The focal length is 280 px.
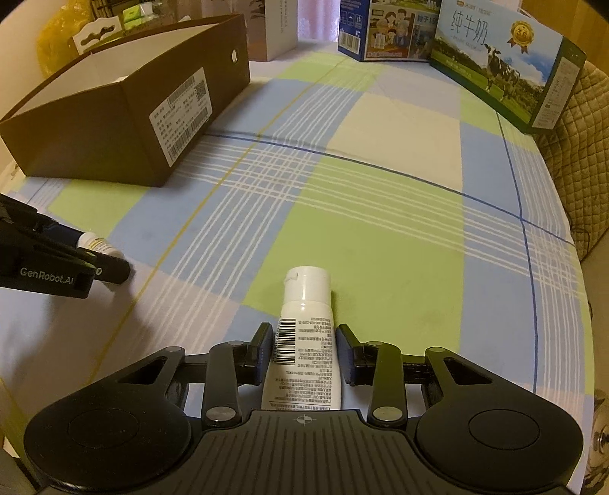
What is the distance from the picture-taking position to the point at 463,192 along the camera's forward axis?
0.762 feet

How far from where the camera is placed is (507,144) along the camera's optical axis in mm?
289

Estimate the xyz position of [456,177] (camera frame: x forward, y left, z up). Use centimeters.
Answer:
(24.4, -15.4, 8.2)

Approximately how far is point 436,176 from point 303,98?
0.20 meters

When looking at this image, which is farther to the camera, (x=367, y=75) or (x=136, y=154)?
(x=367, y=75)

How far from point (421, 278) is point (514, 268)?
95mm

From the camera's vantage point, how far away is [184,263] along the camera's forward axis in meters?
0.19

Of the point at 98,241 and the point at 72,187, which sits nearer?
the point at 98,241

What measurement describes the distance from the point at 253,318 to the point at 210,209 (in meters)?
0.10

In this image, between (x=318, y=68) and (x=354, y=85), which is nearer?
(x=354, y=85)

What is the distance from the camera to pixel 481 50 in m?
0.30

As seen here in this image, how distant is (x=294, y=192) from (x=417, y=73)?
0.39 m

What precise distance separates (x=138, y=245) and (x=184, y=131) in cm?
12.6

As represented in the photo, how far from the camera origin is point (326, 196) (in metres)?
0.23

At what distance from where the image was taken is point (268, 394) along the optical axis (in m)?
0.11

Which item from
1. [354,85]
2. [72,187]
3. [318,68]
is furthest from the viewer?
[318,68]

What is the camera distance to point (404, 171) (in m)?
0.24

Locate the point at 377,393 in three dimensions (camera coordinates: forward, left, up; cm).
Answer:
(6.5, -1.9, -3.4)

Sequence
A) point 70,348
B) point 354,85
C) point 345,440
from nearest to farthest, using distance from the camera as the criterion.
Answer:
1. point 345,440
2. point 70,348
3. point 354,85

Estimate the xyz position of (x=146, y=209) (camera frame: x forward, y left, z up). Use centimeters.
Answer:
(22.0, 13.7, 4.4)

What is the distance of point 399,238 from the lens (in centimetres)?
20.4

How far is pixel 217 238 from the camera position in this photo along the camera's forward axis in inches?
8.00

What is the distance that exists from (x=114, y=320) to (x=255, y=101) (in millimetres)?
298
